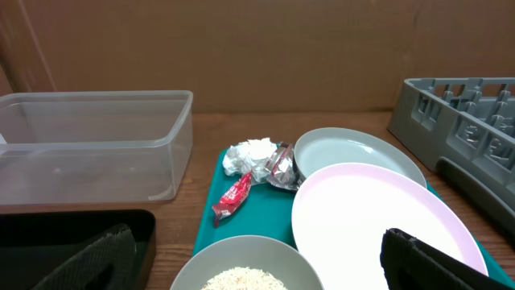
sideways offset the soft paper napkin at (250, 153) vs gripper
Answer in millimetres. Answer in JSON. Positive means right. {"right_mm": -11}
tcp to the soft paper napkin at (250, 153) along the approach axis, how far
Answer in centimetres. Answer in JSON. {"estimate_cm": 26.3}
